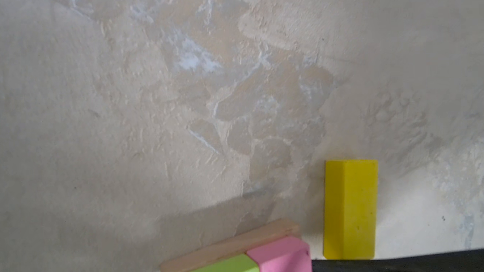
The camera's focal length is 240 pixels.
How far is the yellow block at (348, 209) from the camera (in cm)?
15.2
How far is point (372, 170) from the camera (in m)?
0.152
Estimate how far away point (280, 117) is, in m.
0.141
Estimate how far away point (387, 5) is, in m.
0.170
